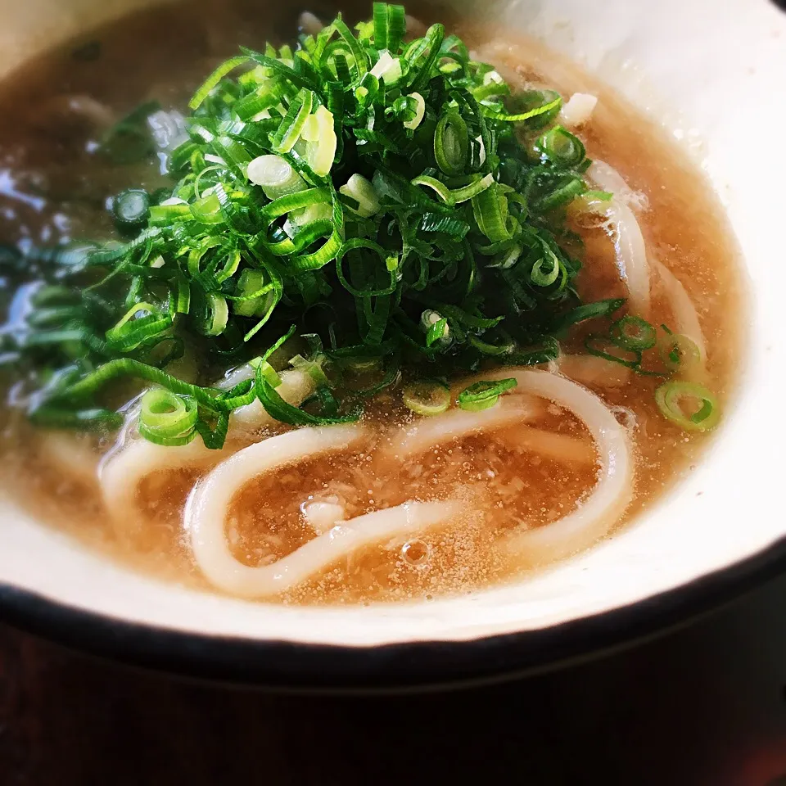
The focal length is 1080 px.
Operator: Please, the length of the scallion ring near x=677, y=409, in mm? A rough figure will do. Answer in JSON.
Robot: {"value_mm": 10}
Operator: what is distance of the scallion ring near x=677, y=409 to the camera
Give it in mm. A rough figure will do. Answer in JSON.
Robot: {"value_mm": 160}
Operator: what is distance of the chopped green onion near x=319, y=205 to the camera
Give it in mm. A rough figure will do. Answer in JSON.
Robot: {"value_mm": 150}
Operator: I need the length of the chopped green onion near x=319, y=205. Give it in mm. A rough figure will do. Answer in JSON.
Robot: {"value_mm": 88}
